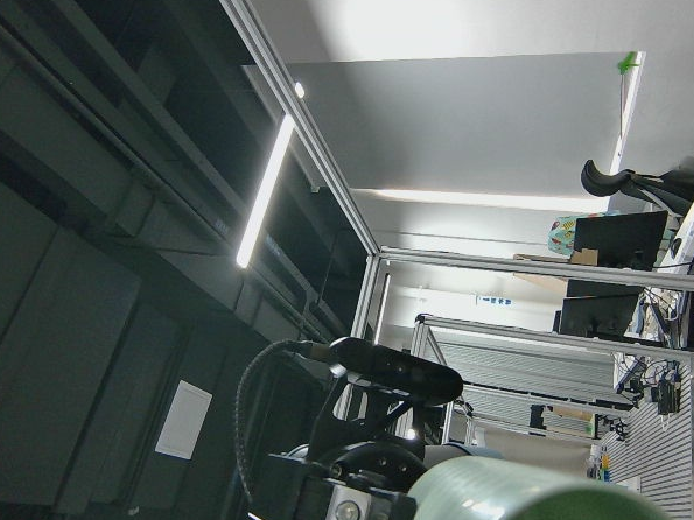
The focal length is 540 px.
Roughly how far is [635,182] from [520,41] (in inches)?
37.31

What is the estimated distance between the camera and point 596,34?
255.4cm

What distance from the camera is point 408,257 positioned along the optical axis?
1.460 m

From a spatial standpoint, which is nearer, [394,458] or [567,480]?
[567,480]

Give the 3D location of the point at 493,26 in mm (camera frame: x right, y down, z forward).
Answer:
(741, -1180, 2680)

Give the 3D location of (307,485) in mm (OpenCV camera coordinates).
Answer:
(-16, 93, 223)

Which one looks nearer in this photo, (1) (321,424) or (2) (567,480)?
(2) (567,480)

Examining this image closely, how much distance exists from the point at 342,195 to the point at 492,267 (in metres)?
0.459

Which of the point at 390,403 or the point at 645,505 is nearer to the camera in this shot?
the point at 645,505

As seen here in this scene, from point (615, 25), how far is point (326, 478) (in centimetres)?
284.7

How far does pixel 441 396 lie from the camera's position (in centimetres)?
37.9

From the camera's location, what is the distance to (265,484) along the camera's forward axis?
25.6cm

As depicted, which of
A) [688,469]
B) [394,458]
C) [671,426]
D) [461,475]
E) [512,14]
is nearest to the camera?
[461,475]

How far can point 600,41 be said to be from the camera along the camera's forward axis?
8.474 feet

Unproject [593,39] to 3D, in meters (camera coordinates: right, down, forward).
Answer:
(1.200, -1.079, 2.581)

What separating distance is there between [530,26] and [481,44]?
27.5cm

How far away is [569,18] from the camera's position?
2517mm

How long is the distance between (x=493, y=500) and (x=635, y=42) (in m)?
2.938

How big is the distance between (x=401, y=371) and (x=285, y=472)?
0.468ft

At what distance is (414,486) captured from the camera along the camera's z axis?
22.3cm

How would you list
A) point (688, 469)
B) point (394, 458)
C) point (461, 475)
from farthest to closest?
point (688, 469)
point (394, 458)
point (461, 475)

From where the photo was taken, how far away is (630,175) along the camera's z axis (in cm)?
234.3

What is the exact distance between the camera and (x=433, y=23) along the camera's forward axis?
2772mm
